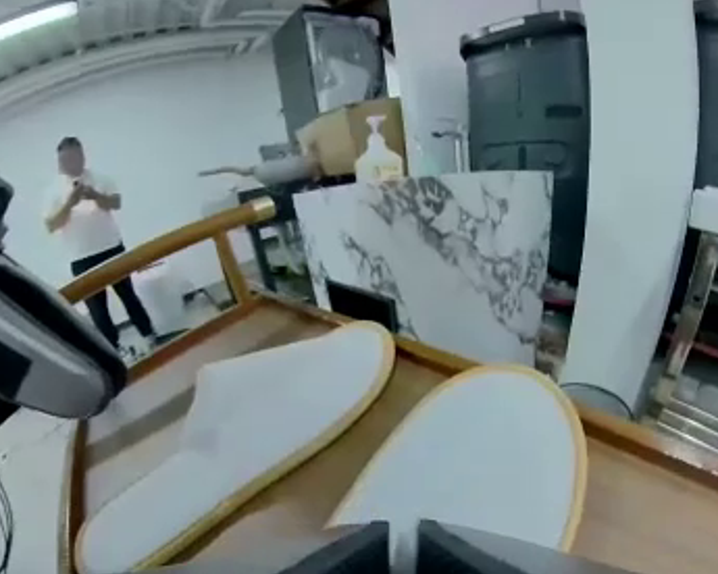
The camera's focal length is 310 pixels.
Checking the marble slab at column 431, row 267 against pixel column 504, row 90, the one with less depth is the marble slab at column 431, row 267.
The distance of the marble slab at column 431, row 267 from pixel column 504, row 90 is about ninety-one centimetres.
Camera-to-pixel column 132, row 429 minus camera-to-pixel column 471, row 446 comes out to twelve centimetres.
